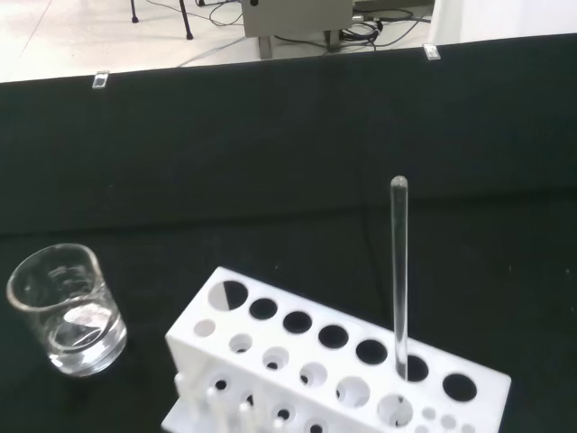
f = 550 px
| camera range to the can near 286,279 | not in frame |
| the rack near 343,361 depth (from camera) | 37.3 cm |
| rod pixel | 399,271 |
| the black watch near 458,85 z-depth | not in frame |
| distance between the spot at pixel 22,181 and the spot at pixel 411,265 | 47.0 cm |
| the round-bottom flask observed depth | not in the image |
